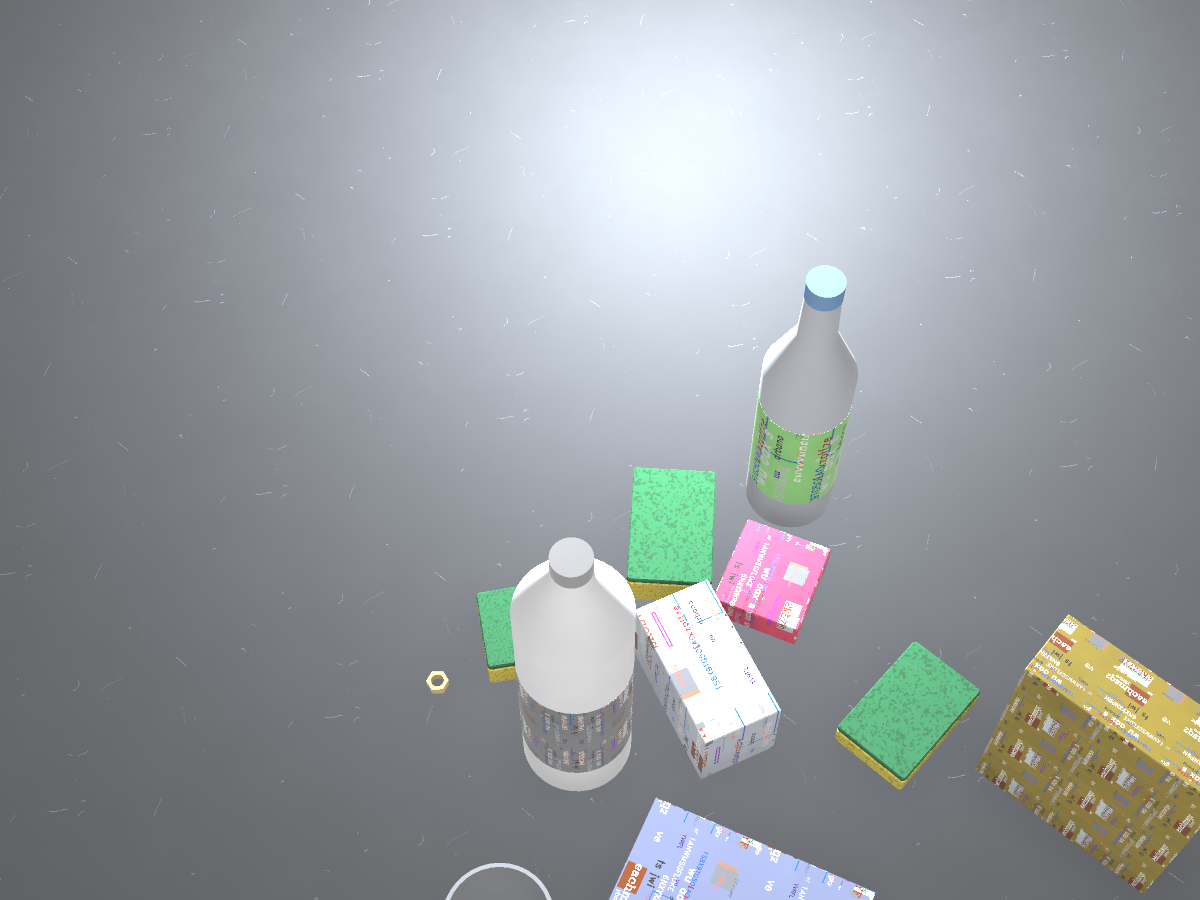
### From the camera, how far is the box at (x=1101, y=753)? Measure in m. Roughly is fine.
Around 1.2 metres.

### From the camera, how far is point (x=810, y=726)? Measure in m. Roughly is fine.
Around 1.4 metres.

### From the camera, how far is the bottle at (x=803, y=409)? Measure in m. Roughly is fine.
Around 1.3 metres.

